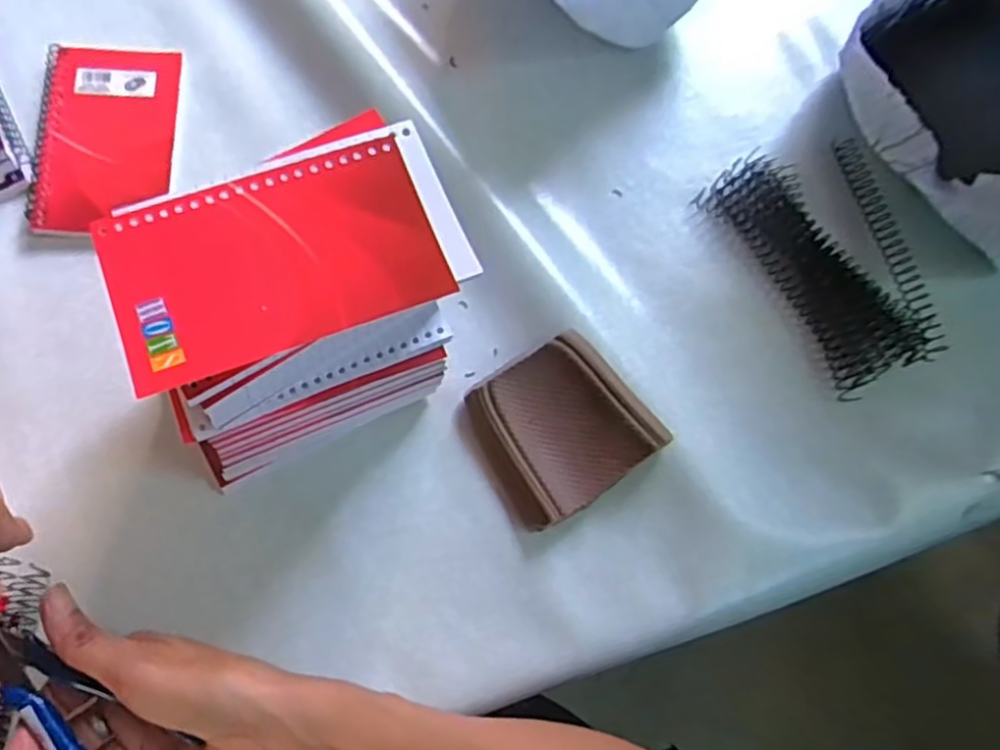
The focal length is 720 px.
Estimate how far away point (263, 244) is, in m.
0.28
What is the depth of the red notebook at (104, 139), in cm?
45.1
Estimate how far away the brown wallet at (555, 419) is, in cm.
40.7
